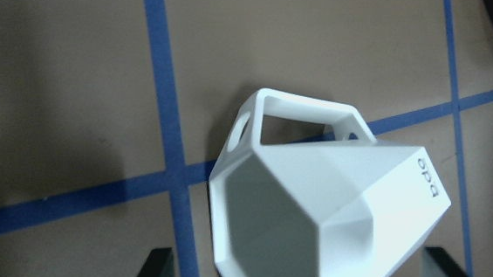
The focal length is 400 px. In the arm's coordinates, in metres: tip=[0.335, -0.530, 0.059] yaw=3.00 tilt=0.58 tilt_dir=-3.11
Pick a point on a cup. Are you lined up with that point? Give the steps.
Cup: at (335, 219)
Where the gripper would land: (298, 252)
Offset right in the image ≈ 0.009 m
Offset up in the image ≈ 0.013 m
Image right, in the arm's axes = (cos(yaw), sin(yaw)) = (cos(3.00), sin(3.00)) = (-0.990, 0.141)
Image up, in the arm's axes = (-sin(yaw), cos(yaw)) = (-0.141, -0.990)
Move = offset right * image right + offset up * image up = 0.009 * (-0.990, 0.141) + 0.013 * (-0.141, -0.990) = (-0.011, -0.012) m
Goal = tip + move = (0.335, -0.530) + (-0.011, -0.012) = (0.324, -0.542) m
Distance to move = sqrt((-0.011)^2 + (-0.012)^2) = 0.016 m
Lined up (within 0.02 m)? 0.016 < 0.02, so yes
